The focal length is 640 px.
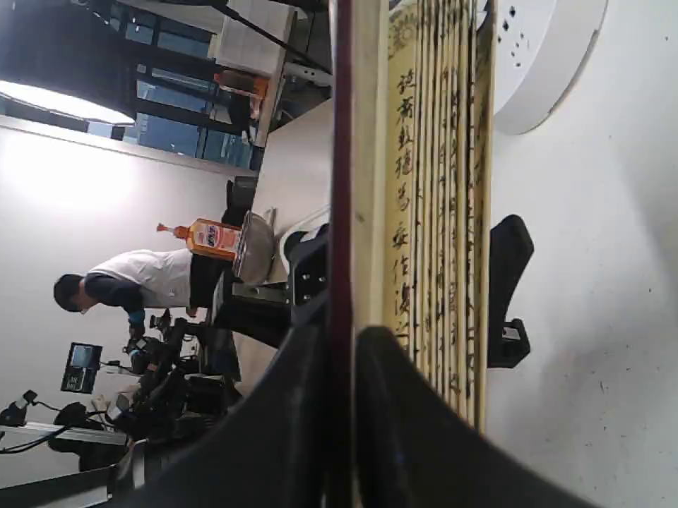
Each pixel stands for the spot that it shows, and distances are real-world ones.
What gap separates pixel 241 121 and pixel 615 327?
2.865 meters

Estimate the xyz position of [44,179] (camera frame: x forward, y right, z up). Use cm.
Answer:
(359.6, -166.1, 42.2)

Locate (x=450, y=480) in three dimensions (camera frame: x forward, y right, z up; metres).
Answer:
(0.067, 0.011, -0.023)

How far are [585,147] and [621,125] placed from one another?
2.9 cm

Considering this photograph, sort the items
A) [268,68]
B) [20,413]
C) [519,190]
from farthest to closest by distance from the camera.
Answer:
1. [268,68]
2. [20,413]
3. [519,190]

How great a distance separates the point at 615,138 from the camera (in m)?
0.342

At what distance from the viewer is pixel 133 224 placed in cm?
370.6

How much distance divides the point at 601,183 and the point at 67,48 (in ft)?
11.532

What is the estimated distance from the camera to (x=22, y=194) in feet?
11.651

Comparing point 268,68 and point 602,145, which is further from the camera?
point 268,68

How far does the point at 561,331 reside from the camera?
0.358 m

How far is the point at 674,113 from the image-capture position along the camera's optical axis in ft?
0.991

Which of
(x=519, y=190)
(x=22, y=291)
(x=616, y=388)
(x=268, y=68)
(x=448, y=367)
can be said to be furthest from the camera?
(x=22, y=291)

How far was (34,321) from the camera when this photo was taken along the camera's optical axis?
348.5 centimetres

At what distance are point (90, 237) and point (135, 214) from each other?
0.902ft

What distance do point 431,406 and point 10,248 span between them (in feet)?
12.656

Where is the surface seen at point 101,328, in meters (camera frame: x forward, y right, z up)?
(3.563, -1.313, -0.409)

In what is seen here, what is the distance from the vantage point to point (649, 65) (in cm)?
32.5

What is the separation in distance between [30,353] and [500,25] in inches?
140.48

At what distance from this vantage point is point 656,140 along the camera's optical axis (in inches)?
12.24

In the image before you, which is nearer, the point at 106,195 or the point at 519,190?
the point at 519,190

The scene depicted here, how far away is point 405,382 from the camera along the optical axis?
0.092 m

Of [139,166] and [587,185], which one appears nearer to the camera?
[587,185]
